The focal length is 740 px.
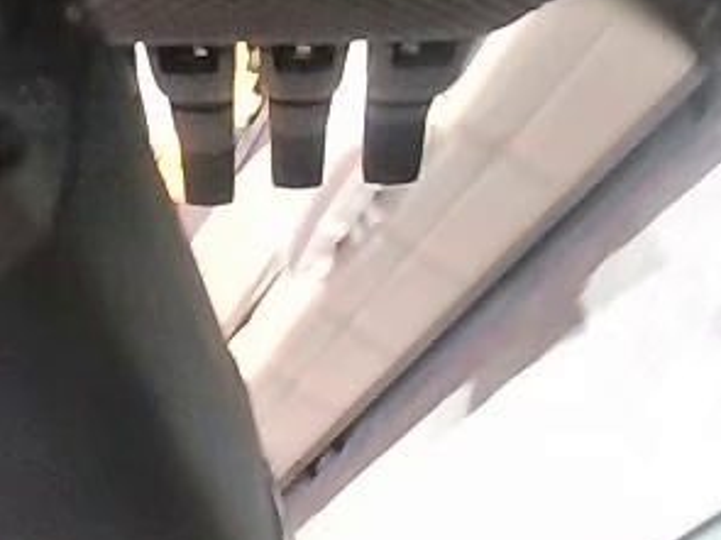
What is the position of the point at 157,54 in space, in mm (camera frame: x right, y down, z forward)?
(-32, -34, 111)

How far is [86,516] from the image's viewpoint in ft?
0.20

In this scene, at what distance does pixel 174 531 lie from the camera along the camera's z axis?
6.9 cm

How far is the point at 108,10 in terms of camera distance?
62 millimetres

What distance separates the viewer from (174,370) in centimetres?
6.3

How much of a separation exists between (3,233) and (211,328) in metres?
0.03

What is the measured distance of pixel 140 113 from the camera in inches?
2.30

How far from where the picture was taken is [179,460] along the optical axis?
6.6cm

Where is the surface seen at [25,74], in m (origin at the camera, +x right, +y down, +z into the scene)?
(-0.022, -0.013, 0.045)

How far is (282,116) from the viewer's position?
6.01 inches

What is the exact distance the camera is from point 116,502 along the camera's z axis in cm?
6.3

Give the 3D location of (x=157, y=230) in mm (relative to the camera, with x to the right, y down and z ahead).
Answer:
(-17, -3, 59)

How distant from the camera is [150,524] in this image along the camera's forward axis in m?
0.07
